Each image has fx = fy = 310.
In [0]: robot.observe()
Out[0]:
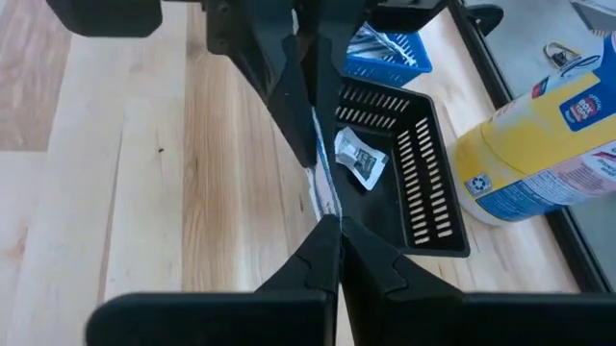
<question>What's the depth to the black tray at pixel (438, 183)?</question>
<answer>approximately 27.0 centimetres</answer>
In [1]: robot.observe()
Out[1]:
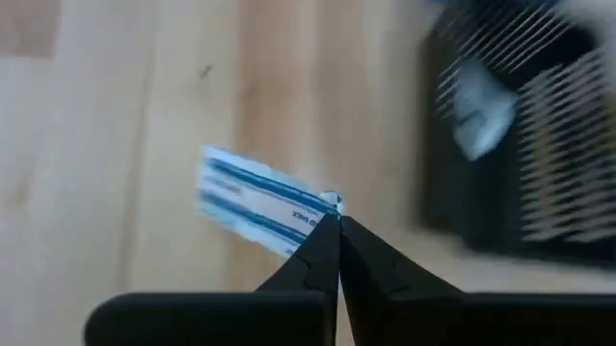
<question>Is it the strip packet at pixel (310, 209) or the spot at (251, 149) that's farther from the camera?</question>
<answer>the spot at (251, 149)</answer>
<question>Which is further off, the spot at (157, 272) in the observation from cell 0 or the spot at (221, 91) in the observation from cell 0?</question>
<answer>the spot at (221, 91) in the observation from cell 0</answer>
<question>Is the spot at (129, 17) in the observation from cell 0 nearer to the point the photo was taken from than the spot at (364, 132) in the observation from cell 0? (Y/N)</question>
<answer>Y</answer>
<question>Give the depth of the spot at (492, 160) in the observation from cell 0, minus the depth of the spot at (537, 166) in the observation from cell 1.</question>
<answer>8.4 centimetres</answer>
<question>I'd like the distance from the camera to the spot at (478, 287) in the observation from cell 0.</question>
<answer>approximately 29.0 centimetres</answer>
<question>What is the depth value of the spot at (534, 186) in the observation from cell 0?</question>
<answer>approximately 26.2 centimetres</answer>
